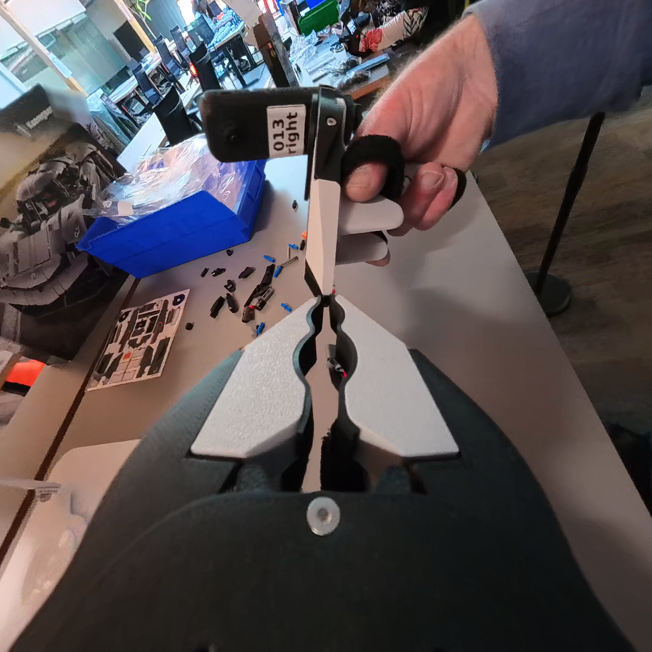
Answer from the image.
**Question:** Camera-to-spot at pixel (639, 91) range (cm)? Return JSON.
**Answer:** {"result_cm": 18.8}

**Question:** How much distance separates the camera from the spot at pixel (8, 81) (cm)? Return JSON.
**Answer:** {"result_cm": 444.9}

**Question:** I want the one farther from the camera, the spot at pixel (458, 271) or the spot at pixel (433, 19). Return JSON.
**Answer:** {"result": "spot at pixel (433, 19)"}

**Question:** Depth of the spot at pixel (122, 282) from the viewer (cm)? Return JSON.
**Answer:** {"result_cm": 55.3}

